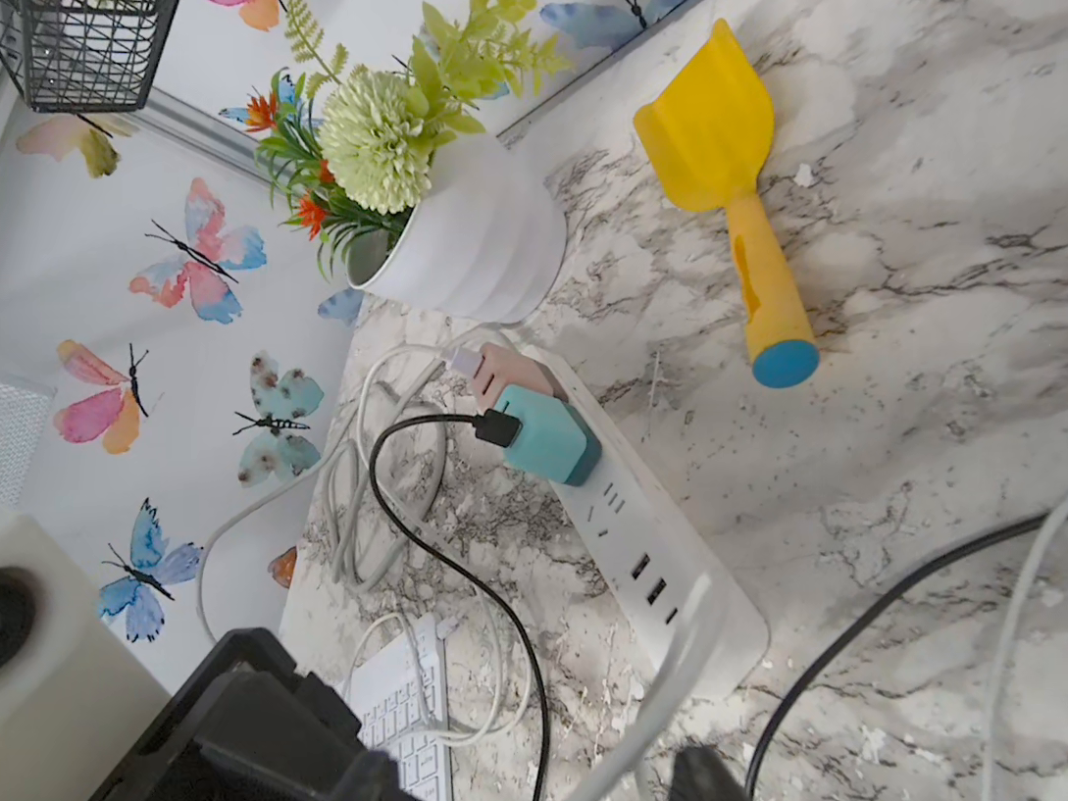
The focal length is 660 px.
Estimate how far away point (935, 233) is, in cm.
25.1
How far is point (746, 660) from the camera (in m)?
0.264
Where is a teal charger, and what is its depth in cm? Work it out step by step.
Location: (553, 446)
Opposite edges: (533, 474), (558, 399)
Size in pixels = sqrt((558 - 533)^2 + (474 - 399)^2) = 79 px
Physical size ≈ 3.7 cm
Depth = focal length * physical size / size in pixels = 660 * 3.7 / 79 = 30.9 cm
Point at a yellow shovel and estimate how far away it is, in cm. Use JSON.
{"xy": [703, 127], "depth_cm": 36.0}
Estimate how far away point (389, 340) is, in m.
0.688
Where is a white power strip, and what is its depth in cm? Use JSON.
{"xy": [651, 552], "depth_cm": 28.8}
